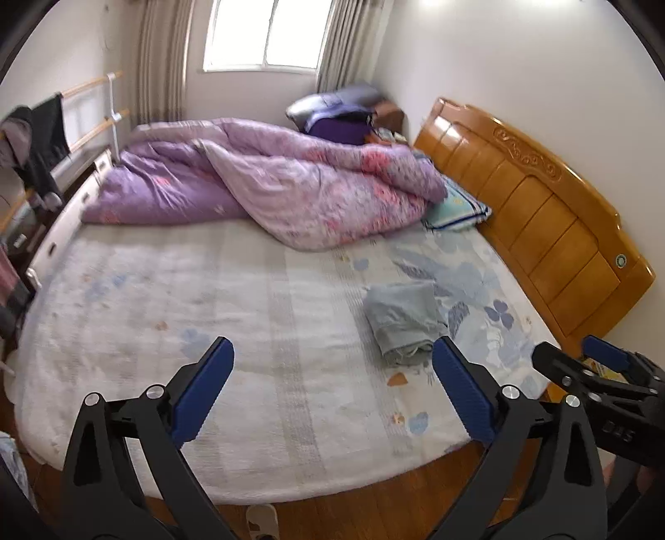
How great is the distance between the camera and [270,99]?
2.370 m

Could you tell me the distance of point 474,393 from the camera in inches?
2.98

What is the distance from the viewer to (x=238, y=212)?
842 millimetres

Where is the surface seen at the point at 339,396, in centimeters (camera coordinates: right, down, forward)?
(1.6, 28.8, 52.2)

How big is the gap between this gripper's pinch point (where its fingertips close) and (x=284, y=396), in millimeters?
450

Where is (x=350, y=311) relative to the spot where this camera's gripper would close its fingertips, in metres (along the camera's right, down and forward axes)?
(0.048, 0.083, 0.566)

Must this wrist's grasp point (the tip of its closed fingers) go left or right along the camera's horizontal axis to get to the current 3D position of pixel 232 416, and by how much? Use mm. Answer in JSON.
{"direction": "left", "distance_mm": 206}

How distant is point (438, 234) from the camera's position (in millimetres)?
1050

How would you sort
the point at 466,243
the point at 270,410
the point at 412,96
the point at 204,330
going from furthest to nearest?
the point at 412,96
the point at 466,243
the point at 204,330
the point at 270,410

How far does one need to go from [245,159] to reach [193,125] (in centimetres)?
52.8

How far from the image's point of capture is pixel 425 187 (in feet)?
3.009

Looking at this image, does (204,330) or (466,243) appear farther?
(466,243)

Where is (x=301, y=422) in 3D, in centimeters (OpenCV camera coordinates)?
(-6.6, 32.2, 46.3)

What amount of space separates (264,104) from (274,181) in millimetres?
2260

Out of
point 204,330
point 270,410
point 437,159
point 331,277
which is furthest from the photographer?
point 437,159

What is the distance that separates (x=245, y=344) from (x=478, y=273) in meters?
0.890

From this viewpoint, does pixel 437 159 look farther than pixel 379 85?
No

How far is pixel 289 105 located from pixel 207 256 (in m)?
2.545

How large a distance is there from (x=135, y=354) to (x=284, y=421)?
1.276 feet

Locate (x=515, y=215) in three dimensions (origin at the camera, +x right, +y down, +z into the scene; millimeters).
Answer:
(843, -244, 940)

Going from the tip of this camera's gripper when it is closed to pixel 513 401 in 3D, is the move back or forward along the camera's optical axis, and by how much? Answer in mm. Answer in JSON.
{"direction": "back", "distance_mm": 68}

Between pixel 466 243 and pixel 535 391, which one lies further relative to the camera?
pixel 466 243

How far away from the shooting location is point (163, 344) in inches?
19.55

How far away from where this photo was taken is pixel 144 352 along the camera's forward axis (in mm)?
465

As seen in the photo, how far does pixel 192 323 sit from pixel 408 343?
20.89 inches

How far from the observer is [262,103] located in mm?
2373

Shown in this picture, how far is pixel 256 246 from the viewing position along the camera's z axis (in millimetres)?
795
